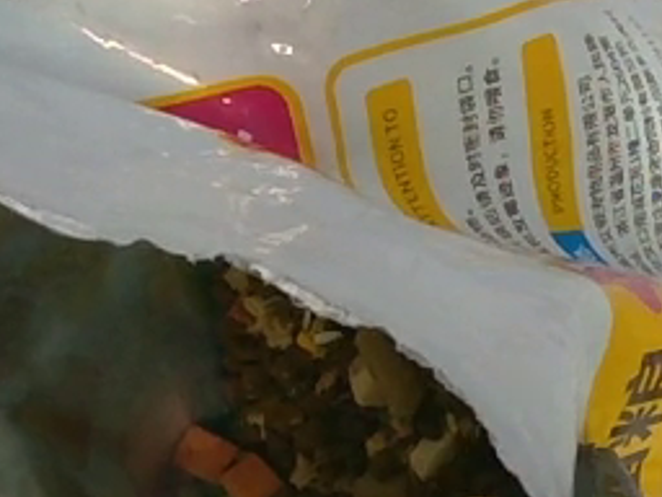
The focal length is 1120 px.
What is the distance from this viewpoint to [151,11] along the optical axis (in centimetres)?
17.0

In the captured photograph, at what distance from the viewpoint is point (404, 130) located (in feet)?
0.57

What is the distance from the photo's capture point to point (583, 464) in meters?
0.13

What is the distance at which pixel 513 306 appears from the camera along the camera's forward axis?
0.420 ft

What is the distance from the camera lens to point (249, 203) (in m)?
0.13

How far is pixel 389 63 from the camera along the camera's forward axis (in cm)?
17.8

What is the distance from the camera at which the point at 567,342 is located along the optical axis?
0.427ft
